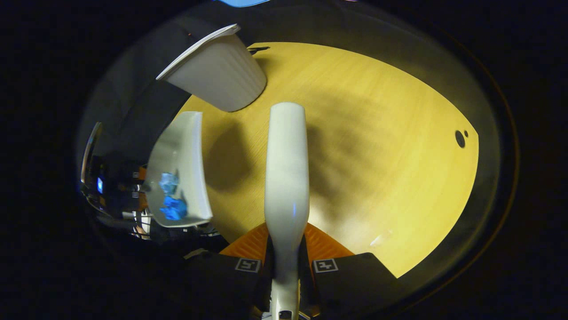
From this vantage point, how far off is the spot at pixel <332, 222>? Tell me briefly.
About 297 mm.
Is the spot at pixel <292, 211> in front of the spot at pixel <320, 105>, as seen from the camera?
yep
Guess how far the spot at pixel <358, 107> is from the lens. Tell me briefly.
Estimated at 327 mm.
From the spot at pixel <393, 137>, how far is the spot at pixel <374, 189>? Tell me briefly.
Looks like 162 mm.
So how far is the spot at pixel <292, 211> from the spot at pixel <332, 222>? Tell me briefly.
Roughly 257 mm.
What's the distance from my viewpoint to the spot at pixel <393, 137>? Tell me briefly.
The depth is 284 mm.
At what distance from the camera does the spot at pixel <374, 189> appear? Tell me briefly.
Estimated at 282 mm.
